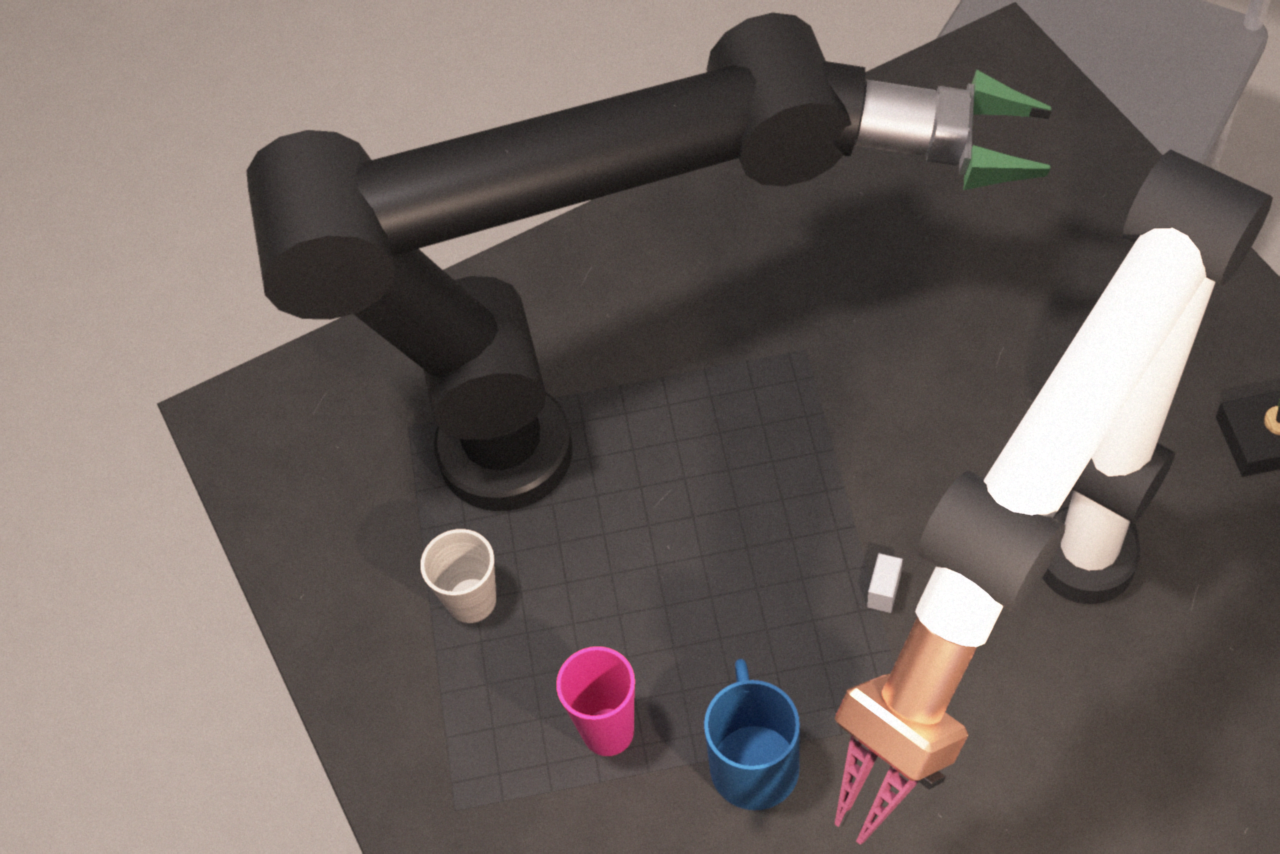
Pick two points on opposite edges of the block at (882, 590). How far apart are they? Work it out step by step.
True size ~ 5.1 cm
Edges: (878, 609), (891, 556)
Apparent size = sqrt((891 - 878)**2 + (609 - 556)**2) = 55 px
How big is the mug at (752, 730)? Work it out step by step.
True size ~ 11.6 cm
Edges: (752, 680), (752, 809)
Apparent size = 809 - 680 = 129 px
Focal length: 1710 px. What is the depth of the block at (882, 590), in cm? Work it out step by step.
Depth = focal length * true size / apparent size = 1710 * 5.1 / 55 = 158.6 cm
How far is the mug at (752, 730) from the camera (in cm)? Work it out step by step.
Depth = focal length * true size / apparent size = 1710 * 11.6 / 129 = 153.8 cm
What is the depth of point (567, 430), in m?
1.685
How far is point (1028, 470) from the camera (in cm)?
115.7
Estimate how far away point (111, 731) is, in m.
2.585
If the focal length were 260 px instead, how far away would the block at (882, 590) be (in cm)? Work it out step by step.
Depth = focal length * true size / apparent size = 260 * 5.1 / 55 = 24.1 cm
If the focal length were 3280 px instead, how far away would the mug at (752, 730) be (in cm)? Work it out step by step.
Depth = focal length * true size / apparent size = 3280 * 11.6 / 129 = 294.9 cm
